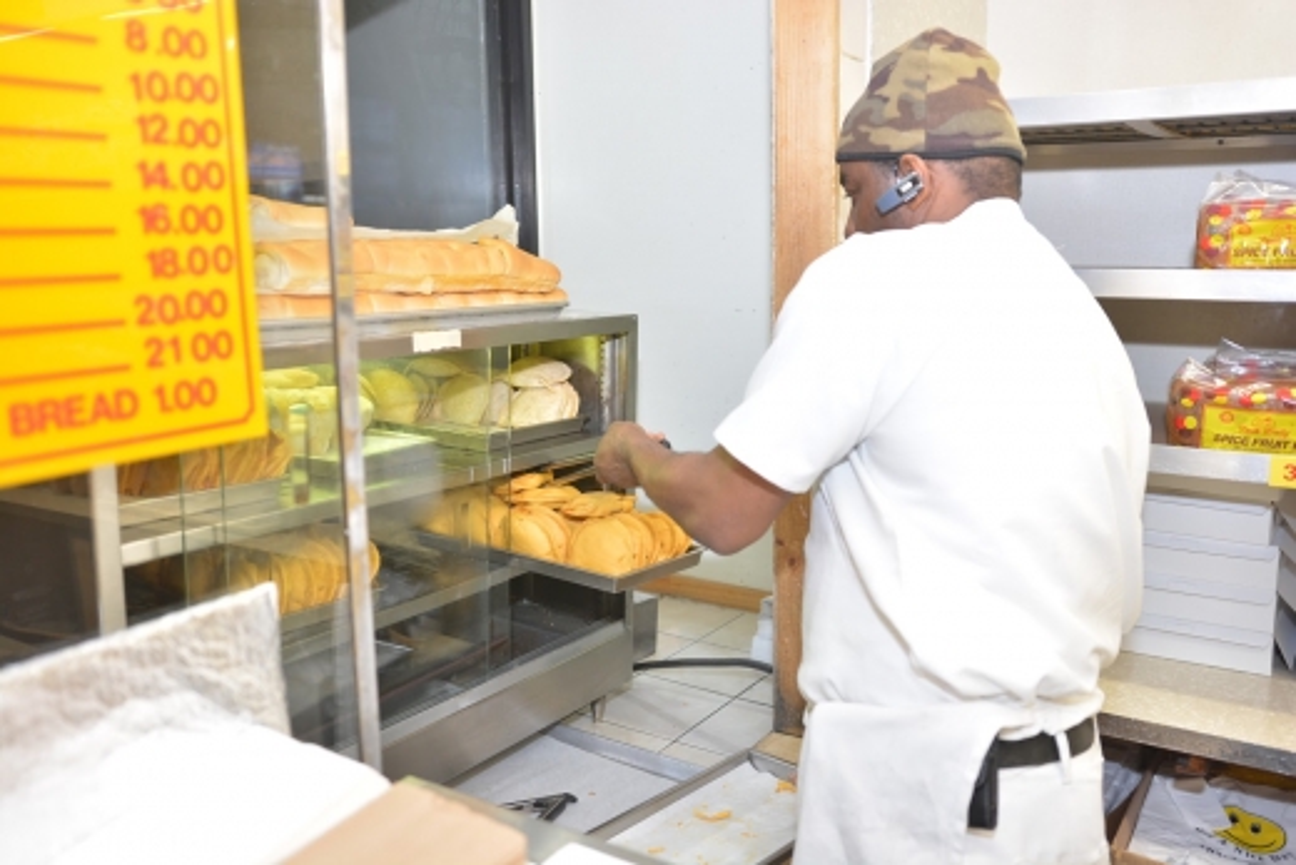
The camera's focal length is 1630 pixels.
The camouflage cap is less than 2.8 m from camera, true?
Yep.
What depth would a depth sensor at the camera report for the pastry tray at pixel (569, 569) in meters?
2.59 m.
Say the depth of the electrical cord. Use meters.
3.21 m.
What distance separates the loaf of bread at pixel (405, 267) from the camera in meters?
2.46 m.
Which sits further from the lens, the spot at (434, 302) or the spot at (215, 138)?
The spot at (434, 302).
